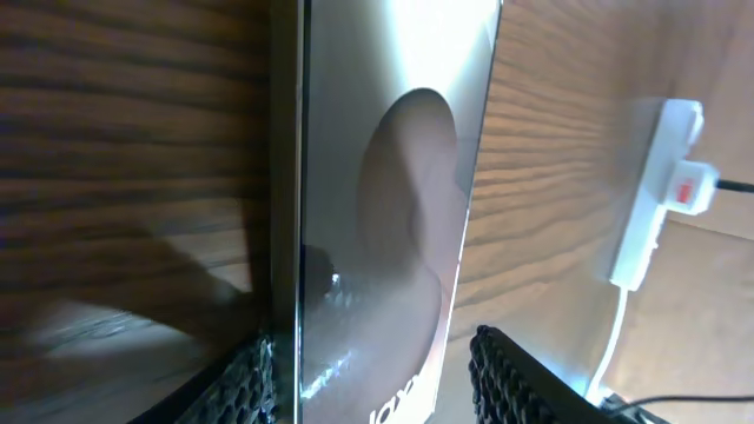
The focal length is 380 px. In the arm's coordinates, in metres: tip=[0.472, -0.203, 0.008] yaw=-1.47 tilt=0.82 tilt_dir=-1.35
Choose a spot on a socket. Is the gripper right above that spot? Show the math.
Socket: at (652, 201)
Going straight down, the gripper lands at: (357, 336)
Offset right in the image ≈ 0.407 m
Offset up in the image ≈ -0.063 m (measured in the arm's xy plane; from this camera angle, the point appears above the landing spot)
Image right, in the arm's axes = (cos(yaw), sin(yaw)) = (cos(-1.47), sin(-1.47)) = (0.101, -0.995)
Image up, in the arm's axes = (-sin(yaw), cos(yaw)) = (0.995, 0.101)
Move = offset right × image right + offset up × image up = 0.407 × (0.101, -0.995) + (-0.063) × (0.995, 0.101) = (-0.022, -0.411) m
Goal = tip + move = (0.472, -0.203) + (-0.022, -0.411) = (0.450, -0.614) m
Distance to move = √((-0.022)² + (-0.411)²) = 0.412 m
Lined up (within 0.02 m)? 0.412 ≥ 0.02, so no
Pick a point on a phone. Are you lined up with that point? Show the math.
Phone: at (383, 383)
Going straight down, the gripper lands at: (357, 336)
Offset right in the image ≈ 0.010 m
Offset up in the image ≈ -0.024 m
Image right, in the arm's axes = (cos(yaw), sin(yaw)) = (cos(-1.47), sin(-1.47)) = (0.101, -0.995)
Image up, in the arm's axes = (-sin(yaw), cos(yaw)) = (0.995, 0.101)
Move = offset right × image right + offset up × image up = 0.010 × (0.101, -0.995) + (-0.024) × (0.995, 0.101) = (-0.023, -0.012) m
Goal = tip + move = (0.472, -0.203) + (-0.023, -0.012) = (0.449, -0.215) m
Distance to move = √((-0.023)² + (-0.012)²) = 0.026 m
Lined up (within 0.02 m)? 0.026 ≥ 0.02, so no
